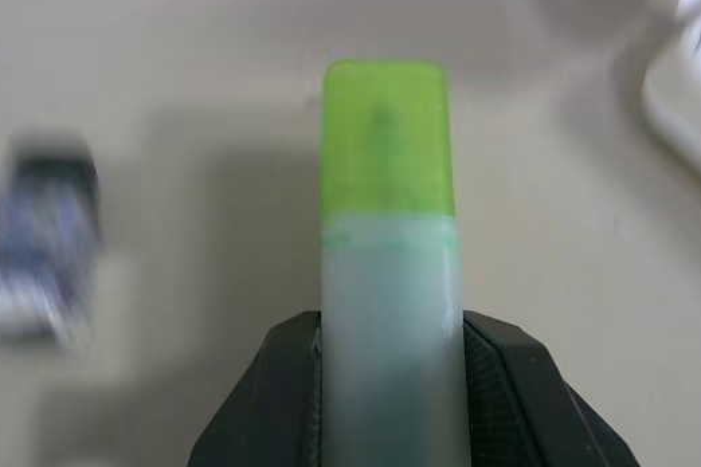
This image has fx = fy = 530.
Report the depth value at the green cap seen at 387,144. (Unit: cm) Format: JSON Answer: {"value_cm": 9.7}
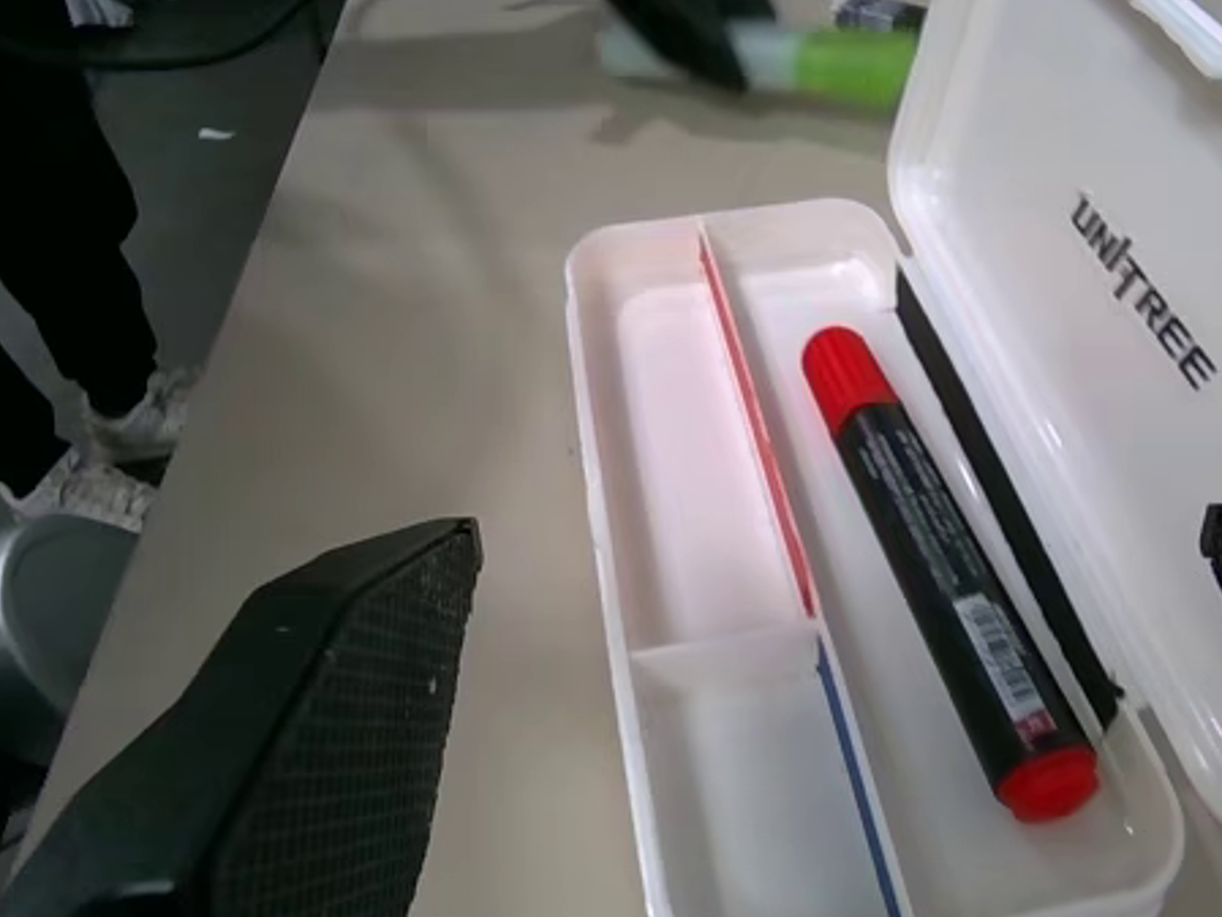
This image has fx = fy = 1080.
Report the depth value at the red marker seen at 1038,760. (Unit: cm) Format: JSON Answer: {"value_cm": 15.8}
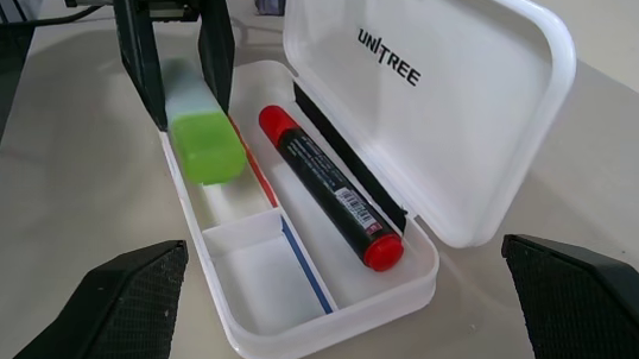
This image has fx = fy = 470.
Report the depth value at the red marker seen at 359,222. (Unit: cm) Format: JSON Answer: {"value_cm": 17.8}
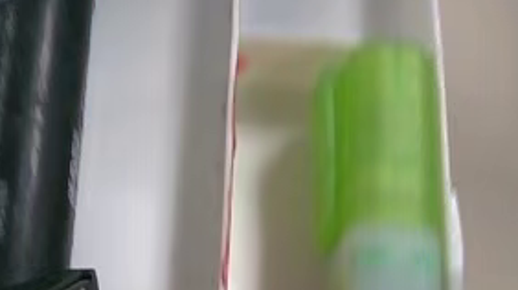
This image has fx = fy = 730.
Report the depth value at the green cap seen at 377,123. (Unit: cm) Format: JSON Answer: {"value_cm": 13.8}
